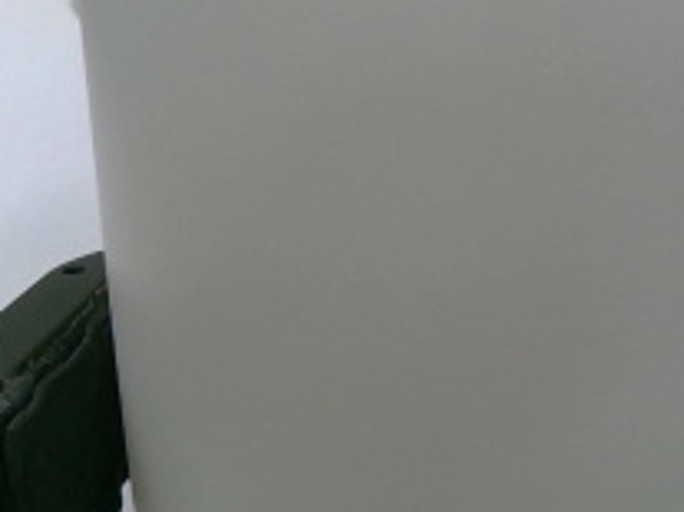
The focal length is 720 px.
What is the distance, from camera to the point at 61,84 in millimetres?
294

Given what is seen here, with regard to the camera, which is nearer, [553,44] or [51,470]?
[553,44]

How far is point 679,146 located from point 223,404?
0.148 feet

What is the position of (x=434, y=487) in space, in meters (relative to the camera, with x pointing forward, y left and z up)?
(0.063, -0.008, -0.021)

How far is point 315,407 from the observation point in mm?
63

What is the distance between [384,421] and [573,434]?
1.6 centimetres

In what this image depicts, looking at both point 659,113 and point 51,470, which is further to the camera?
point 51,470

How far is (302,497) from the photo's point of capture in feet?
0.22

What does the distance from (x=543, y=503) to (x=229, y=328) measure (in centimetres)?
3.2

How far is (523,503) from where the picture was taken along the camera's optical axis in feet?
0.20

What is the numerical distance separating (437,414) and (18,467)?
0.04 meters

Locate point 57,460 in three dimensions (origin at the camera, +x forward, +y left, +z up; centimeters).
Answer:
(7.5, 2.9, -2.1)

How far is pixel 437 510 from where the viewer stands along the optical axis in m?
0.06

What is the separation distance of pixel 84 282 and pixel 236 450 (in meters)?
0.03

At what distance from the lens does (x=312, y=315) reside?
0.06 metres

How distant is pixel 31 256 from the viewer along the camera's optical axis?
229mm

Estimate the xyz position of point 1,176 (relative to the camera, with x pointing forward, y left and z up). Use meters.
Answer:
(0.259, 0.118, 0.028)

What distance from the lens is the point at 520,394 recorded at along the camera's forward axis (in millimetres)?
60

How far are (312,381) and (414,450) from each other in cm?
1.1

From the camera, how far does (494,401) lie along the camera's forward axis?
0.06m
